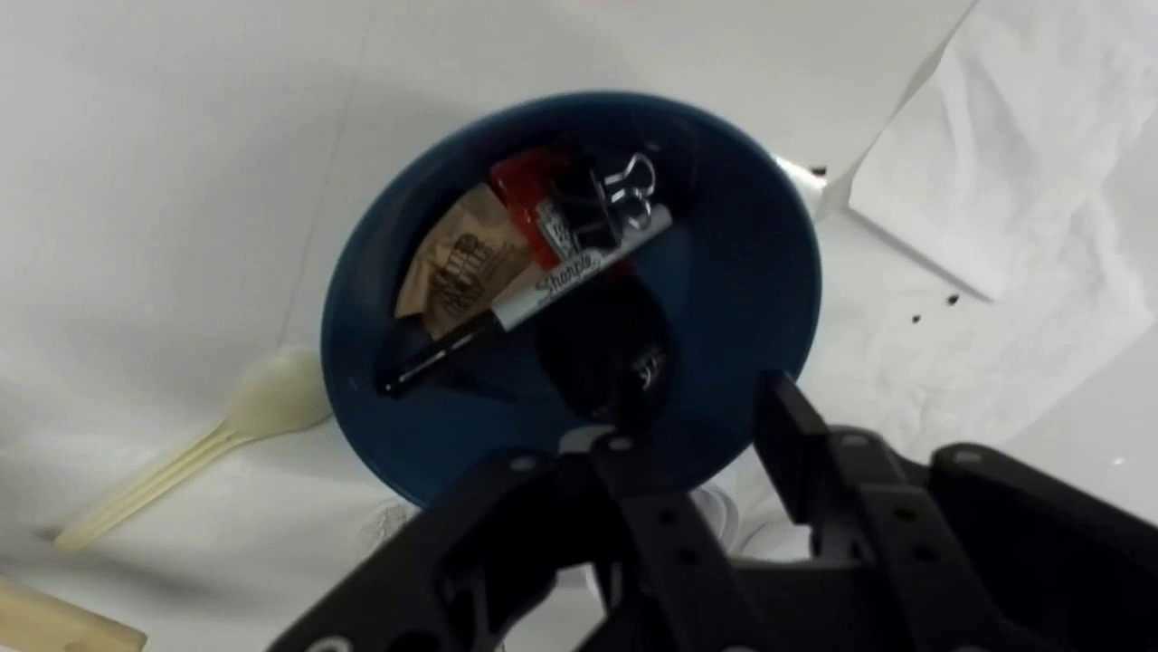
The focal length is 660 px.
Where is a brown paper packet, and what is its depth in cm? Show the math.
Position in the image: (472, 256)
Endpoints: (395, 315), (512, 222)
Size in pixels = √((512 − 395)² + (315 − 222)²) = 149 px
Actual size ≈ 5.8 cm
Distance from the camera = focal length × actual size ÷ size in pixels = 660 × 5.8 ÷ 149 = 25.7 cm
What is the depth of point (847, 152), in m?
0.281
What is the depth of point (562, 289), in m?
0.259
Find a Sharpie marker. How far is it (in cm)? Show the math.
Position in the image: (517, 306)
Endpoints: (379, 392), (670, 213)
Size in pixels = √((670 − 379)² + (392 − 213)²) = 342 px
Actual size ≈ 13.2 cm
Distance from the camera = focal length × actual size ÷ size in pixels = 660 × 13.2 ÷ 342 = 25.5 cm
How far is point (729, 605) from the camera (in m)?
0.077
